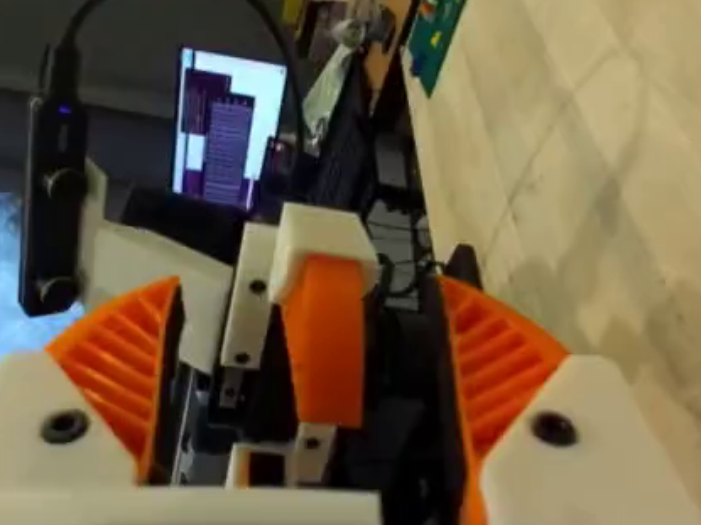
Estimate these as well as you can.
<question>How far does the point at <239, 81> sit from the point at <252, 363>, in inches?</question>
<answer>approx 67.5in</answer>
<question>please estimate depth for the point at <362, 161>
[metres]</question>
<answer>The depth is 0.947m.</answer>
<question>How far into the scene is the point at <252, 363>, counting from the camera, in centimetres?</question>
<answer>About 29.5cm.</answer>
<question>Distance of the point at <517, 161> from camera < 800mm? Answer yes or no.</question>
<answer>yes</answer>
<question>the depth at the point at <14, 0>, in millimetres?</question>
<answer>2886mm, roughly.</answer>
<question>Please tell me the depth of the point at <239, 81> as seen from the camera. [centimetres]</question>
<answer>The point at <239, 81> sits about 187.2cm away.</answer>
